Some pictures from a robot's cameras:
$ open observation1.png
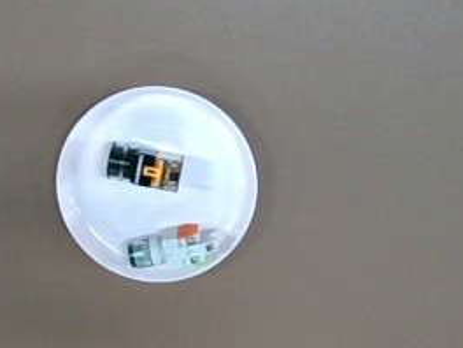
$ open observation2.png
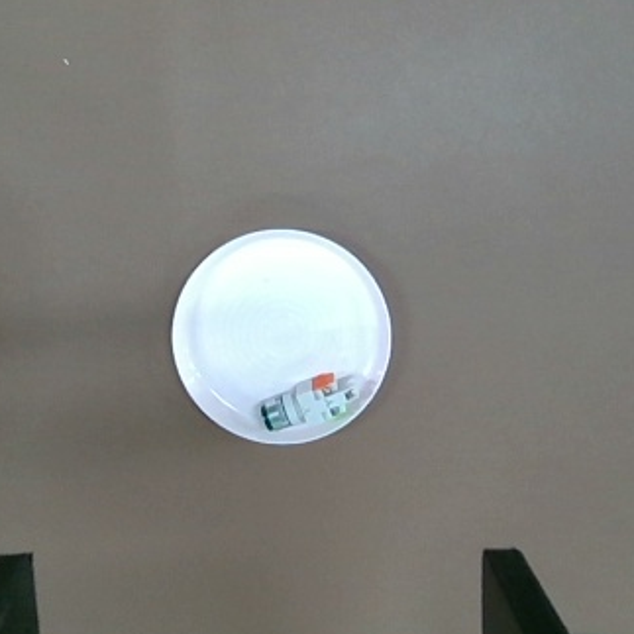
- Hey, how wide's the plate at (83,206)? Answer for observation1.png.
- about 18.7 cm
